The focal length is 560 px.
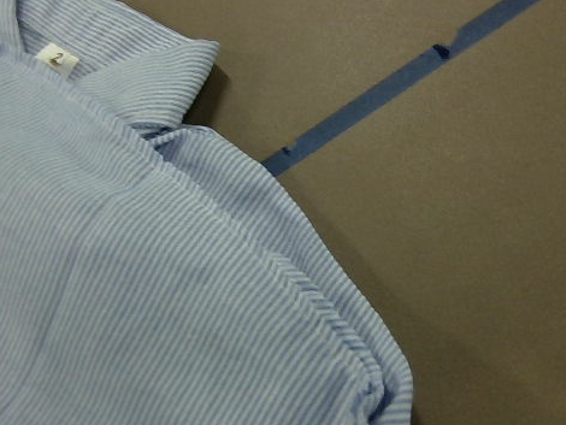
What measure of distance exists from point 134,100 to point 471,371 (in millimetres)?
175

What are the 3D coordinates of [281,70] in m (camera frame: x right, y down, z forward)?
(-0.001, -0.062, 0.244)

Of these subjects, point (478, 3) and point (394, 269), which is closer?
point (394, 269)

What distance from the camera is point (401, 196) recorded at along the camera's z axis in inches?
8.02

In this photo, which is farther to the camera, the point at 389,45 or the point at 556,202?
the point at 389,45

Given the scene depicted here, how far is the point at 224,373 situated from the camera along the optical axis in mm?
180

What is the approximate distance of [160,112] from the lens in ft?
0.771

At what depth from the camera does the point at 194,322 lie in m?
0.186

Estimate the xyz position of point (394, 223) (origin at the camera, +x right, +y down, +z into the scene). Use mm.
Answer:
(40, 4, 200)

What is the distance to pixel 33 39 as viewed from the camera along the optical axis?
296mm

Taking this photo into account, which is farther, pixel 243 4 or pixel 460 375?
pixel 243 4

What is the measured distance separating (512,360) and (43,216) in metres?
0.175

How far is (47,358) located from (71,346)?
0.45 inches

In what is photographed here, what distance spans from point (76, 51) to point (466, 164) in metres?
0.197

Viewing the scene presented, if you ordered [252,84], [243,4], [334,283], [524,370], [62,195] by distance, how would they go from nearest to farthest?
[524,370]
[334,283]
[62,195]
[252,84]
[243,4]

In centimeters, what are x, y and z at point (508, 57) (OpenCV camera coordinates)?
(8.7, -6.0, 21.2)

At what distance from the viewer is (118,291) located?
194mm

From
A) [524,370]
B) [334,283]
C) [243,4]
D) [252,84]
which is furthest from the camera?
[243,4]

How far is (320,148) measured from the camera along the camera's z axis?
8.73 inches

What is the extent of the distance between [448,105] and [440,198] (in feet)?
0.128

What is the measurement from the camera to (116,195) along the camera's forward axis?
0.211m

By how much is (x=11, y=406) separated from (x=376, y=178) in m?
0.158

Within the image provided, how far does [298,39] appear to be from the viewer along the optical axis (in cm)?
24.8
